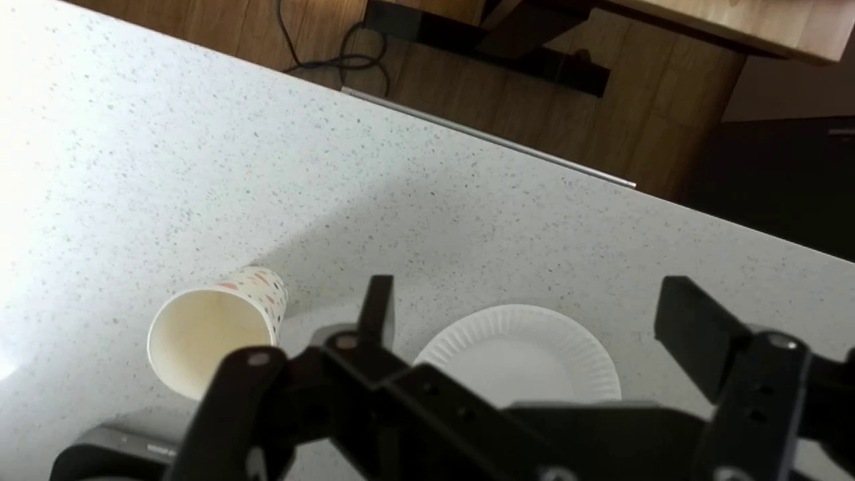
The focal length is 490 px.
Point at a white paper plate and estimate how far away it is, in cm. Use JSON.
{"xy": [515, 351], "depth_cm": 47.8}
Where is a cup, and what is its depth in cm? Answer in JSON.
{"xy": [218, 318], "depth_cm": 41.2}
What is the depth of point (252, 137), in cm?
42.0
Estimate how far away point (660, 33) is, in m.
1.297
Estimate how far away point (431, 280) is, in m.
0.460
